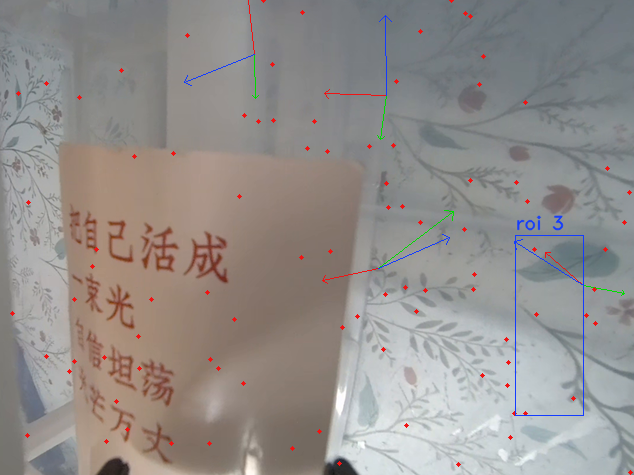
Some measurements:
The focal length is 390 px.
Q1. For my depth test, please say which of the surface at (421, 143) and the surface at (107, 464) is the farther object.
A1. Farther: the surface at (421, 143)

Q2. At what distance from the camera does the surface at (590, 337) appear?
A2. Depth: 0.200m.

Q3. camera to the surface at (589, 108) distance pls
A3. Approximately 0.193m.

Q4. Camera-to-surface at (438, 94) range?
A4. 0.213m or so.

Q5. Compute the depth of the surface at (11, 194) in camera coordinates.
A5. I'd say 0.374m.

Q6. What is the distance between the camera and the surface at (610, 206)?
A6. Approximately 0.194m.

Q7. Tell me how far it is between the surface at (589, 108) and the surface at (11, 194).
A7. roughly 0.478m

